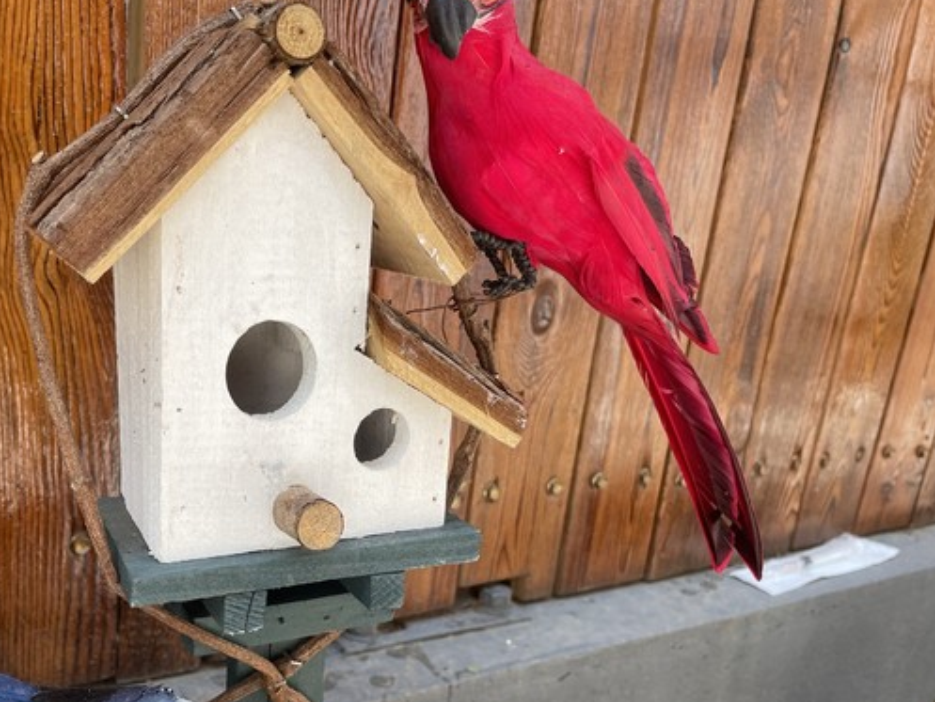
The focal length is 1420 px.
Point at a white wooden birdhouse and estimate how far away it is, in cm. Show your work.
Position in the image: (269, 300)
Endpoints: (209, 29), (322, 544)
Apparent span = √((322 − 209)² + (544 − 29)²) = 527 px
True span ≈ 17.9 cm
Distance = focal length × true span / apparent span = 1420 × 17.9 / 527 = 48.2 cm
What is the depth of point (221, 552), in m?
0.497
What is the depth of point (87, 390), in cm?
64.0
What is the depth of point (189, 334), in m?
0.474
